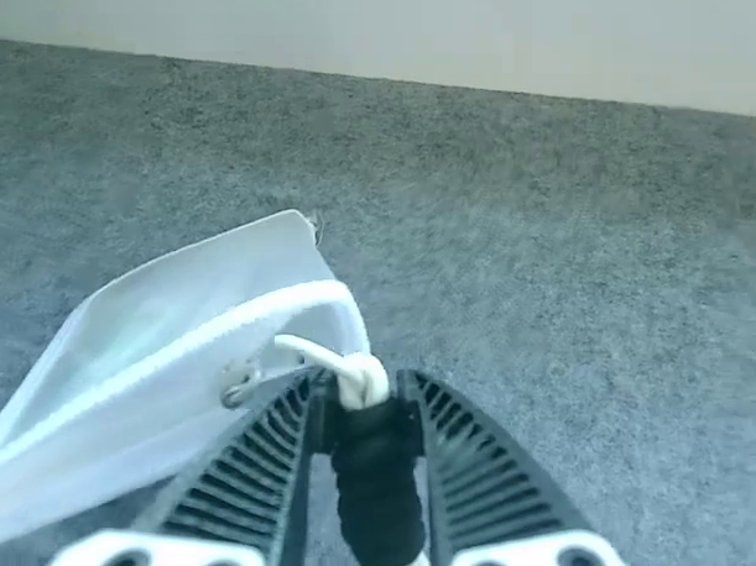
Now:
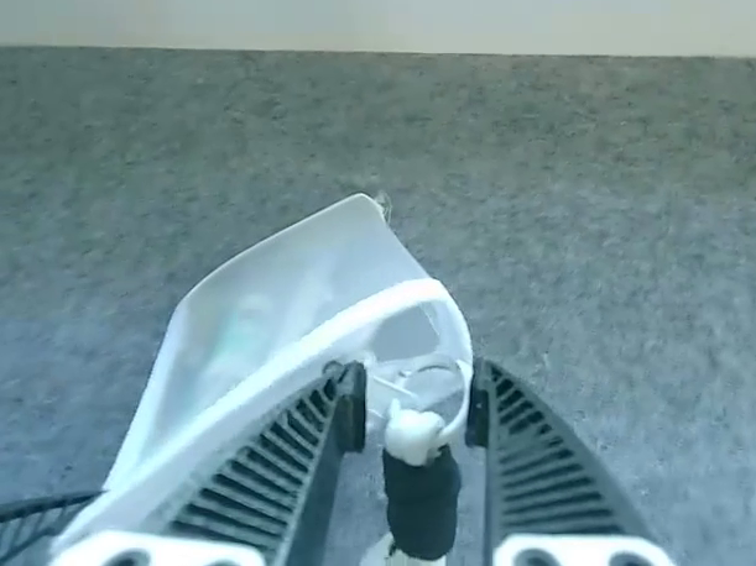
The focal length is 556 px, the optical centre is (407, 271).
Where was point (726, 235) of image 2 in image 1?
[627, 265]
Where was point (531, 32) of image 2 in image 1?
[457, 65]
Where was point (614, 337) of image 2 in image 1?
[518, 358]
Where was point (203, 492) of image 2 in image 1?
on the gripper
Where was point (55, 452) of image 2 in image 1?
out of view
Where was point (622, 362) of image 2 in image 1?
[525, 383]
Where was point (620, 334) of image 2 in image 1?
[524, 355]
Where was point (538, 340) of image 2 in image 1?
[446, 358]
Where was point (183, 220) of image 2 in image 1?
[84, 222]
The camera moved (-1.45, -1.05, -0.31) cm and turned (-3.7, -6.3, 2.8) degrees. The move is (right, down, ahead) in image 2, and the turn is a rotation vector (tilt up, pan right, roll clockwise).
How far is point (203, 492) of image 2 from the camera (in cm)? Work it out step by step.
Match in image 1: it moves with the camera, so can't triangulate
Depth by eye ~ 8.5 cm
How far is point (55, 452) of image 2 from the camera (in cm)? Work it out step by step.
Match in image 1: out of view, so can't triangulate
Depth by eye ~ 28.9 cm
